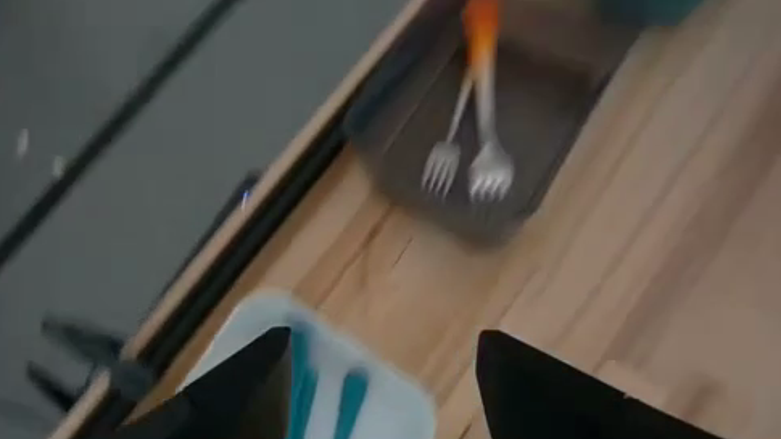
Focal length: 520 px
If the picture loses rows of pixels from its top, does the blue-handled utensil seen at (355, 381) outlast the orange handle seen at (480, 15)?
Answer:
Yes
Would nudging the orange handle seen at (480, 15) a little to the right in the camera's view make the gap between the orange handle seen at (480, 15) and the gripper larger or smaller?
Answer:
Larger
